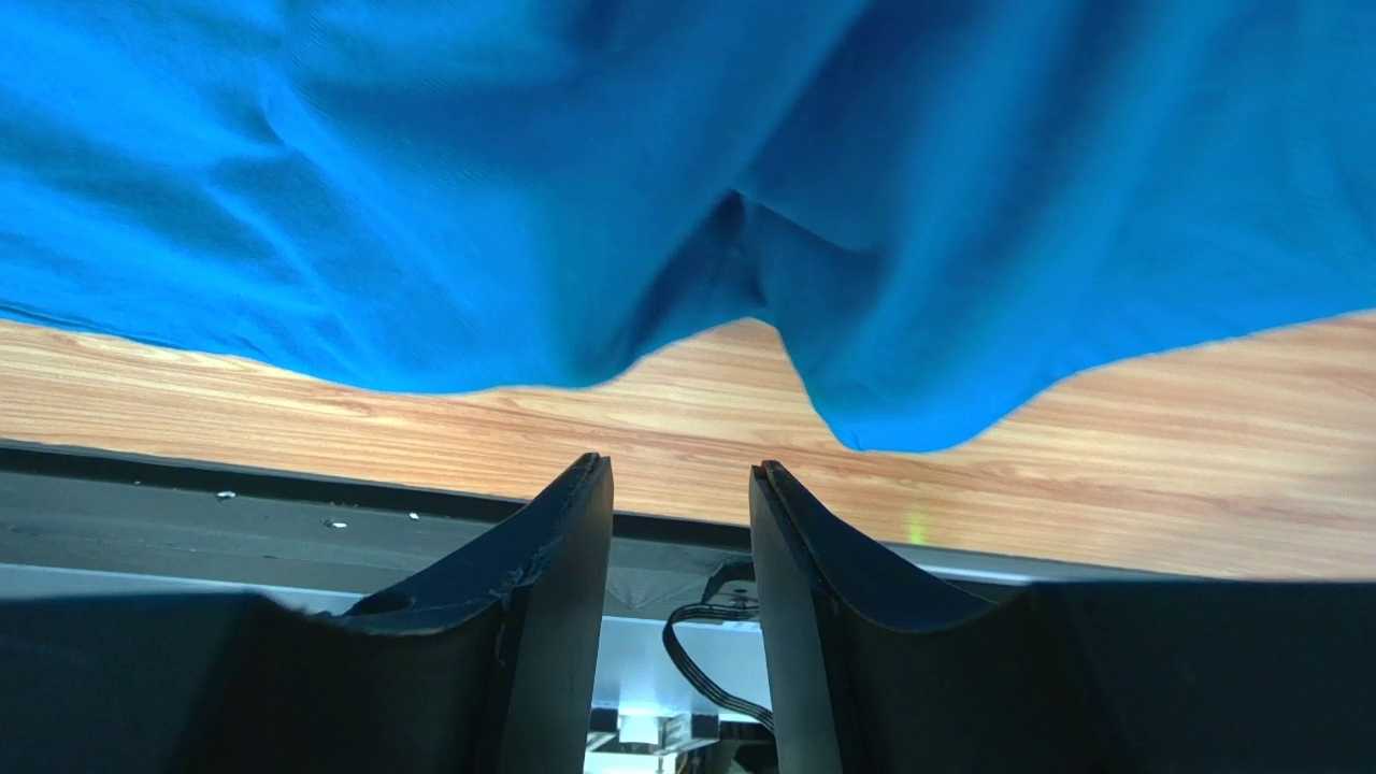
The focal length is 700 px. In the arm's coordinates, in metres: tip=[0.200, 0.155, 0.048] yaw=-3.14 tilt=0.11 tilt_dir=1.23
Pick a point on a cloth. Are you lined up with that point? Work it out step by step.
Cloth: at (1081, 165)
Going straight down, the gripper lands at: (682, 330)
Gap right in the picture ≈ 0.068 m
Gap up in the picture ≈ 0.057 m
Picture right, in the arm's axes = (cos(yaw), sin(yaw)) = (cos(-3.14), sin(-3.14)) = (-1.000, -0.002)
Picture up, in the arm's axes = (-sin(yaw), cos(yaw)) = (0.002, -1.000)
Move = gap right × picture right + gap up × picture up = 0.068 × (-1.000, -0.002) + 0.057 × (0.002, -1.000) = (-0.068, -0.057) m
Target = tip + move = (0.200, 0.155) + (-0.068, -0.057) = (0.132, 0.098) m
Distance to move = √((-0.068)² + (-0.057)²) = 0.089 m
Lined up (within 0.02 m)? 0.089 ≥ 0.02, so no
